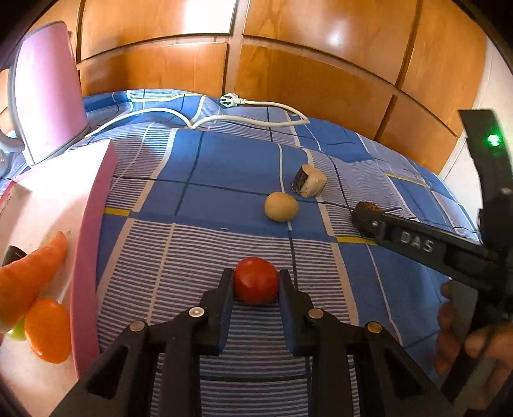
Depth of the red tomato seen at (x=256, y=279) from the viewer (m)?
Depth: 0.108 m.

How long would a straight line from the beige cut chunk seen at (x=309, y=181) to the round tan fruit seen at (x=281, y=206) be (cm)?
About 5.2 cm.

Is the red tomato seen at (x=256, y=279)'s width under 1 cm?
no

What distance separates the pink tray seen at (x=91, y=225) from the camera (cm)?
It's about 10.4 cm away.

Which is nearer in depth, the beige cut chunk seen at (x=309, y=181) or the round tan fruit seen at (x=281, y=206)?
The round tan fruit is in front.

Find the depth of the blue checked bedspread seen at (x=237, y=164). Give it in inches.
About 8.3 in.

